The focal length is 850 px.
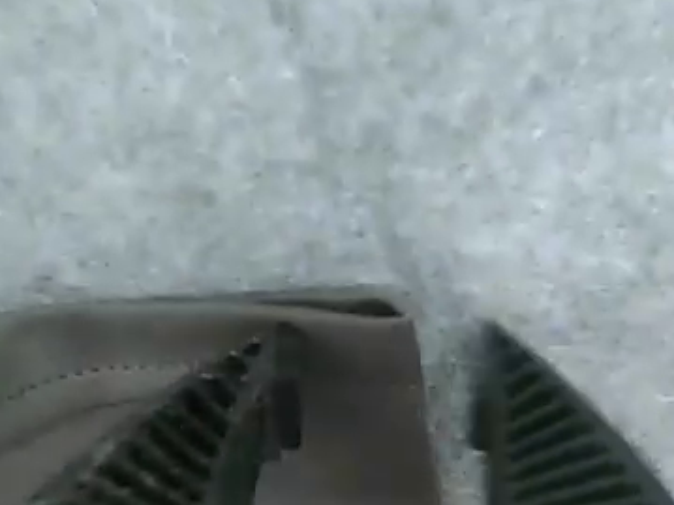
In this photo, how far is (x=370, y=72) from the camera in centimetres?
10.9

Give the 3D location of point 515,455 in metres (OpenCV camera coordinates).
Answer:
(0.021, 0.024, 0.103)

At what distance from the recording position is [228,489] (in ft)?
0.34

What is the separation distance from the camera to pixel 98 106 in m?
0.11

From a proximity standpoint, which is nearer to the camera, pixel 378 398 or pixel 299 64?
pixel 299 64

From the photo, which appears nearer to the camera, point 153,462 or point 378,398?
point 153,462

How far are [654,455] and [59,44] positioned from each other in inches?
4.25

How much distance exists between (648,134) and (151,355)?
76 millimetres

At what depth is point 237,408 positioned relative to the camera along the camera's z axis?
0.371ft

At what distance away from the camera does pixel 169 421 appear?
0.11 metres

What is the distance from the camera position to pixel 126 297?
12.6 cm

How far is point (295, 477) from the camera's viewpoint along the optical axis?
0.14m

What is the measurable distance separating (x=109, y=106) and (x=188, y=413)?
0.137 ft

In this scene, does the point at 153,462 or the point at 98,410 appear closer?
the point at 153,462

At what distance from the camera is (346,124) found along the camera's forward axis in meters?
0.11

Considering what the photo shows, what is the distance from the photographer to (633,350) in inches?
5.01

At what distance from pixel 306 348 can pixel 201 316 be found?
0.02m

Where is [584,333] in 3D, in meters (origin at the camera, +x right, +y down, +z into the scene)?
(0.037, 0.012, 0.126)

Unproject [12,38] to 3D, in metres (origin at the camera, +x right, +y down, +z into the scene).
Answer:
(-0.041, -0.027, 0.110)

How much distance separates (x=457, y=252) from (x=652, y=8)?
0.133 feet
